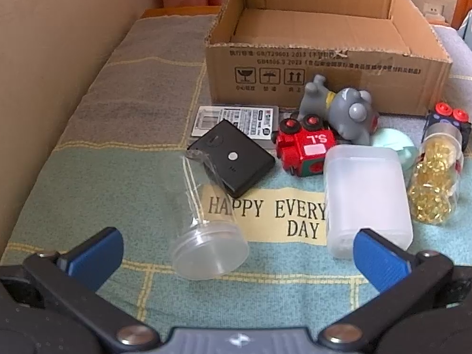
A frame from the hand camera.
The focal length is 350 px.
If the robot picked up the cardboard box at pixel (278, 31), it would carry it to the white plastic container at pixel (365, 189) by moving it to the right in the frame.
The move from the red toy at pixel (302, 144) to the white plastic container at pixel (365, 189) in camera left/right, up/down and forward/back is 39 mm right, 34 mm down and 52 mm back.
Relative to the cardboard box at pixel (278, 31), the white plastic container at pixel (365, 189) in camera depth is closer.
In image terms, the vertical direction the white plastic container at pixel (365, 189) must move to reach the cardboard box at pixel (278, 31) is up.
